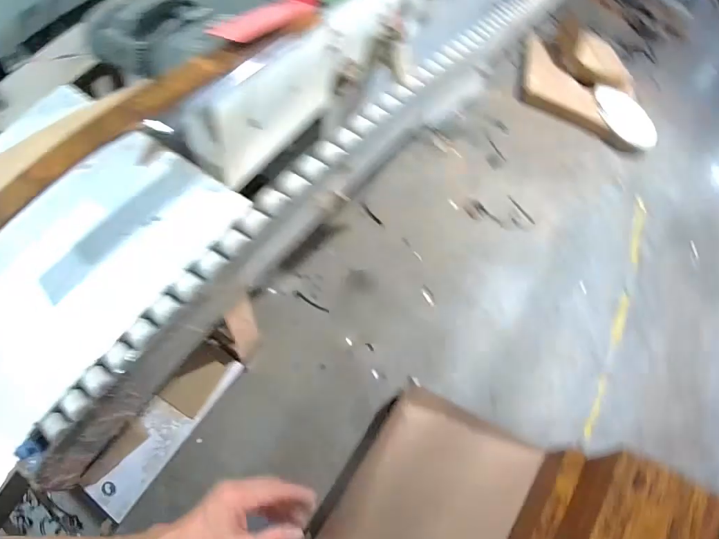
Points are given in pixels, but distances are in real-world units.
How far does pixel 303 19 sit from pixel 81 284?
0.669 metres

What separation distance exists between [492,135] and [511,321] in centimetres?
103.1

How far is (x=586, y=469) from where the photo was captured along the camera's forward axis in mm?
1002

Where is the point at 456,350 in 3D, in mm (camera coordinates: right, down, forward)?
(343, 288, 1472)

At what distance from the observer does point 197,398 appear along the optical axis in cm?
110.2

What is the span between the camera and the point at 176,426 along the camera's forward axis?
3.446 ft

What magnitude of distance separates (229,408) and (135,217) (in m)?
0.771

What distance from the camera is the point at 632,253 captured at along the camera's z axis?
1828 mm

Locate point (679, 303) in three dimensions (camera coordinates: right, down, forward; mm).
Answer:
(1630, 184, 1737)

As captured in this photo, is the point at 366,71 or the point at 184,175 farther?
the point at 366,71

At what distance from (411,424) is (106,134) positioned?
1.092 metres

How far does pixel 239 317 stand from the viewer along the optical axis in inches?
42.85

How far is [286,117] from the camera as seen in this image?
0.982 meters

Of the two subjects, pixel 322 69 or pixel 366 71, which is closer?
pixel 322 69

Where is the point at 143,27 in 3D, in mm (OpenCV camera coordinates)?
(-550, -615, 866)

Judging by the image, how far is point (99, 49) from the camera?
93.6 centimetres

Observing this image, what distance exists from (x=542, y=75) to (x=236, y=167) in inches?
88.72

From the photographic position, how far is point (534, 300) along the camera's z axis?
162.5 centimetres

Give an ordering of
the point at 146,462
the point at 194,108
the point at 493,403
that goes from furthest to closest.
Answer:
1. the point at 493,403
2. the point at 146,462
3. the point at 194,108

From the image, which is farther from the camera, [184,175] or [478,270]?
[478,270]

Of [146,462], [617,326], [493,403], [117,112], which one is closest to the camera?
[117,112]

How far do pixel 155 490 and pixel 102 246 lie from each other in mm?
890

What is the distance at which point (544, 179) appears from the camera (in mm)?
1992
